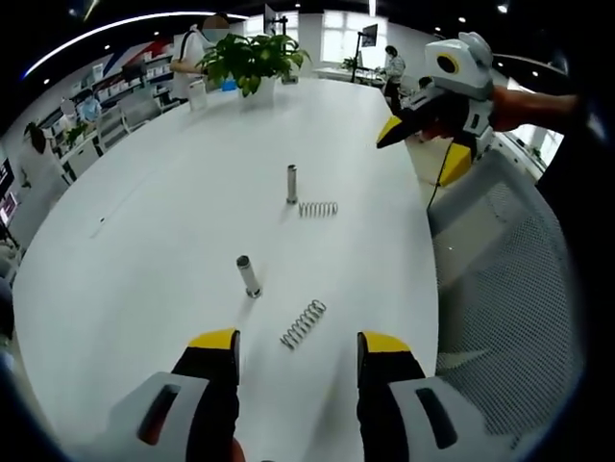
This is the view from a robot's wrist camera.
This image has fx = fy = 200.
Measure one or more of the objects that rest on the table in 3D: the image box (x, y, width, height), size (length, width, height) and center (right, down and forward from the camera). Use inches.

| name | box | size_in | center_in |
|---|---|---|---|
| silver metal pin | [236, 255, 26, 43] | [0.5, 0.4, 2.3] | [-2.0, 1.7, 7.0] |

